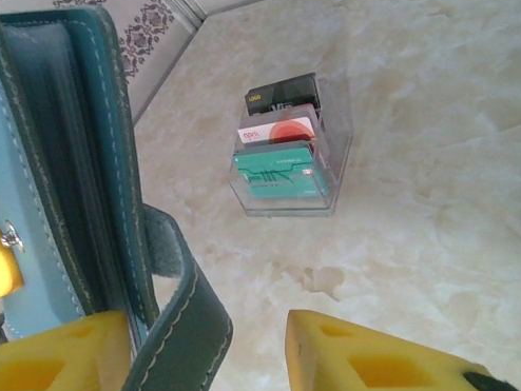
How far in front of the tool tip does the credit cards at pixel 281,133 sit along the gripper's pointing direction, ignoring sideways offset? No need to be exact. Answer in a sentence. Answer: Moving straight along its axis, the tool tip reaches the level of the credit cards at pixel 281,133 after 12 inches.
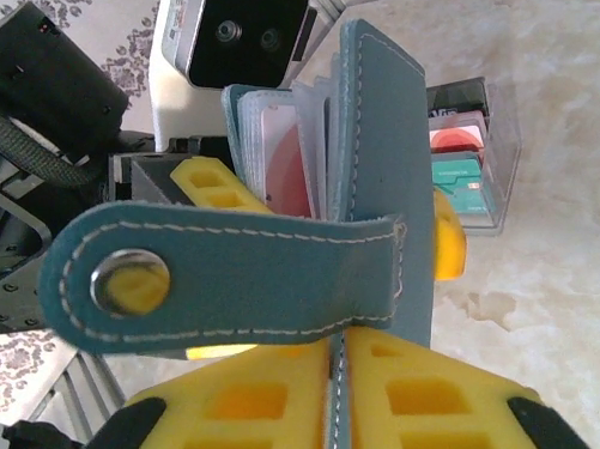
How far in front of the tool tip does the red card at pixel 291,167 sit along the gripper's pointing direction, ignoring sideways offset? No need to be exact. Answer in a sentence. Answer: Moving straight along its axis, the tool tip reaches the level of the red card at pixel 291,167 after 2 inches.
